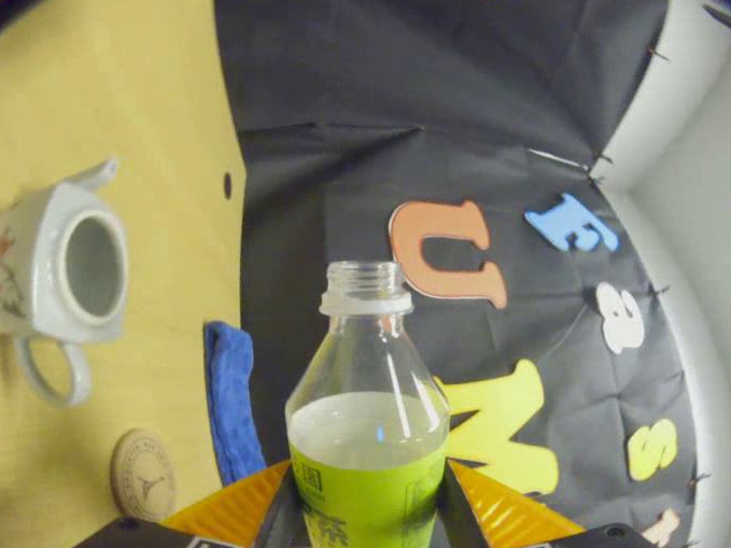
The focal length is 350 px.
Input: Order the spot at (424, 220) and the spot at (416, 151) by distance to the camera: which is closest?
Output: Pretty sure it's the spot at (424, 220).
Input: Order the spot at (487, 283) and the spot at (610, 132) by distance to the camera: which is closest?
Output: Pretty sure it's the spot at (487, 283).
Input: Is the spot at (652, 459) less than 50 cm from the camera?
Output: No
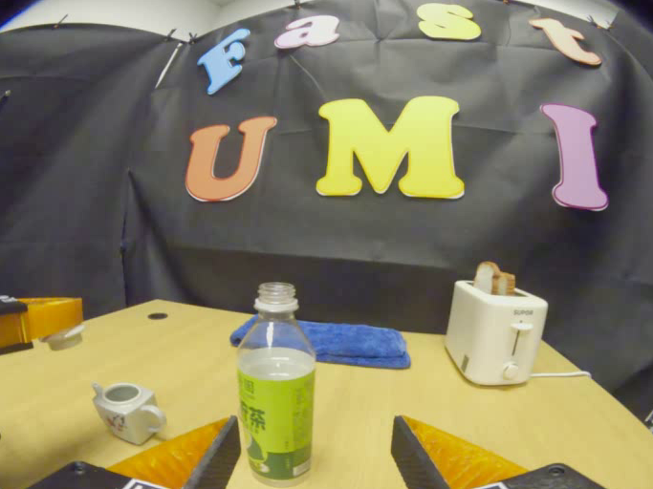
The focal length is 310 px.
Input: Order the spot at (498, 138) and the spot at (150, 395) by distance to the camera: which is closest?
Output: Pretty sure it's the spot at (150, 395).
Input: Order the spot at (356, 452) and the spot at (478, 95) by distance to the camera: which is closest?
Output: Pretty sure it's the spot at (356, 452).
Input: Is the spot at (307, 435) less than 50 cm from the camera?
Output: Yes
